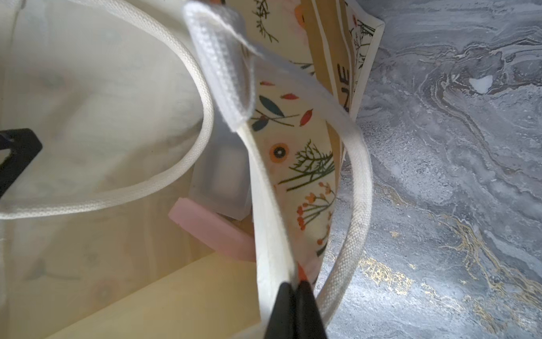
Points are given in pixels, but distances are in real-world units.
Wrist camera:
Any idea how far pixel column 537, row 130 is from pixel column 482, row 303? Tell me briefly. The distance is about 18.2 cm.
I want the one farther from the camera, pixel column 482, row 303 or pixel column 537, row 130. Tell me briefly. Pixel column 482, row 303.
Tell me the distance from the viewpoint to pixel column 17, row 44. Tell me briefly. Approximately 20.3 cm.
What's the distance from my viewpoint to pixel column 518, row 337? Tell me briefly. Close to 26.4 cm.
